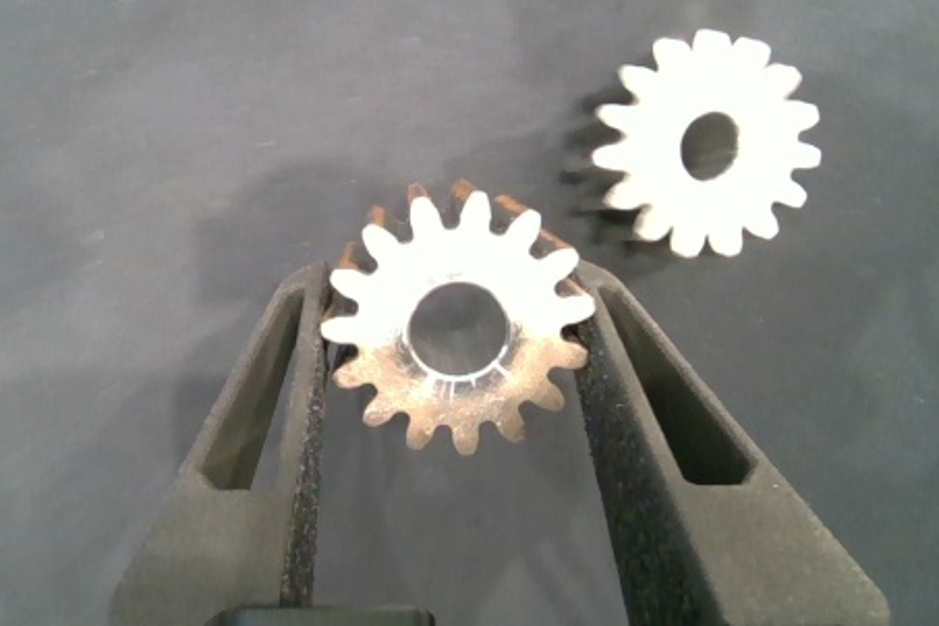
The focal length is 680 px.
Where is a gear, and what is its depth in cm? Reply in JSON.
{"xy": [716, 81], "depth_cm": 14.7}
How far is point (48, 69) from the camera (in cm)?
17.1
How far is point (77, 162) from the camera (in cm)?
17.4
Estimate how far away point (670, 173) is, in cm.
15.2
